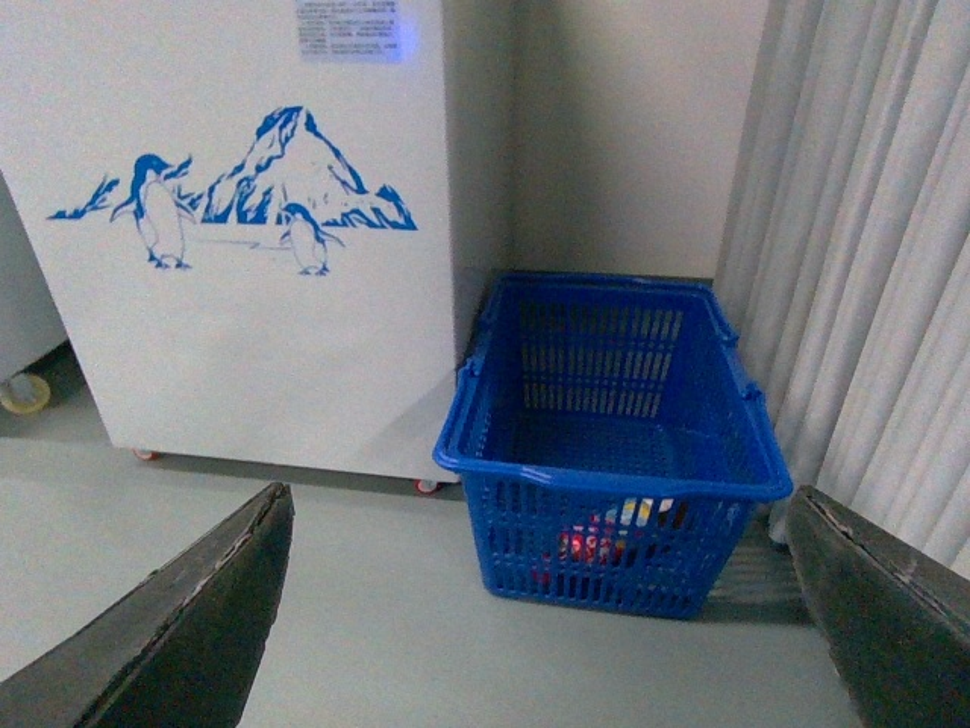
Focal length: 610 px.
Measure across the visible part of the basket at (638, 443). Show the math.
Real span ~ 33.1 cm
Edges: (444, 426), (781, 460)
Span in the image = sqrt((781 - 444)**2 + (460 - 426)**2) = 339 px
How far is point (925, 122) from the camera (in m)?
0.475
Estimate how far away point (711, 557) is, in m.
0.639
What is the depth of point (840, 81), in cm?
62.0
